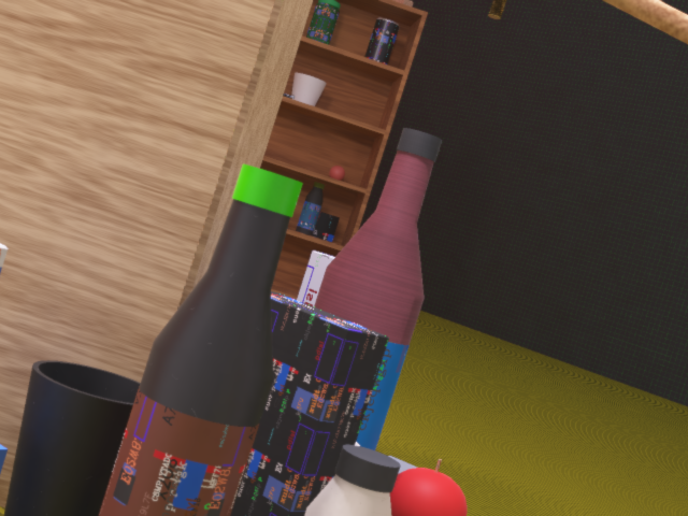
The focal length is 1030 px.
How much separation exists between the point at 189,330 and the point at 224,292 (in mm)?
23

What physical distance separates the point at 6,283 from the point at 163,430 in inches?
7.36

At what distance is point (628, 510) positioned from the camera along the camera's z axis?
1237 mm

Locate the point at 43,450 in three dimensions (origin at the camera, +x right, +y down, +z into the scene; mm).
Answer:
(-151, 97, 515)

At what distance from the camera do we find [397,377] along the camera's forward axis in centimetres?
75.1

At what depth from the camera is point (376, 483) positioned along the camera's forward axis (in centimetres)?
49.2

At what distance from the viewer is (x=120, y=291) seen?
0.598 metres

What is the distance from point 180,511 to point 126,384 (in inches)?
5.10

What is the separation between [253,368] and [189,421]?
3.7cm

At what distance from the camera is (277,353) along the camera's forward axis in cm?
57.6

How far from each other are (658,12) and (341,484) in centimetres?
25.8

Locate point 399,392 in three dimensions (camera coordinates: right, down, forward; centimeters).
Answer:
(8.7, 21.2, 161.2)

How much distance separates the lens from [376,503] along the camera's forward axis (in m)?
0.493

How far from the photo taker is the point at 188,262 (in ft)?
1.965

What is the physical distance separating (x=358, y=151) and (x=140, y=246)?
2316mm

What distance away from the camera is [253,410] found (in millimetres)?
476

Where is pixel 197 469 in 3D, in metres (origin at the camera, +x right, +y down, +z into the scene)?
(-0.066, 0.096, 0.464)

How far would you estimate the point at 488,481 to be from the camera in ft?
3.743
